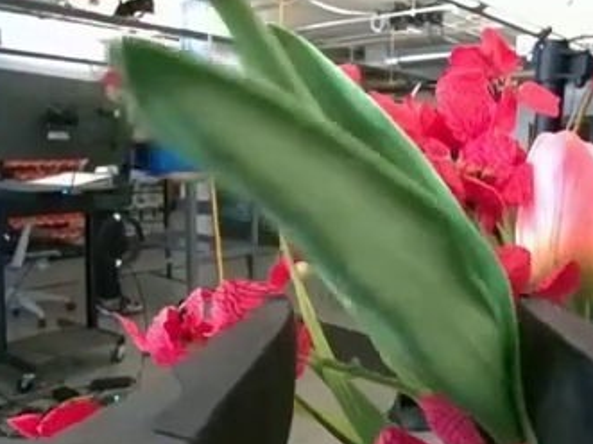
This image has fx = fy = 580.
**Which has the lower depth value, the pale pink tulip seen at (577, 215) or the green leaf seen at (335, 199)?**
the green leaf

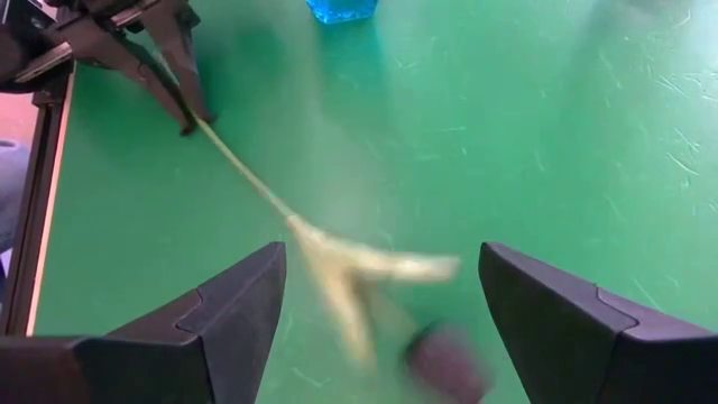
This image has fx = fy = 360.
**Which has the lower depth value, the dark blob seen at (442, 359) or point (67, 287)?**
the dark blob seen at (442, 359)

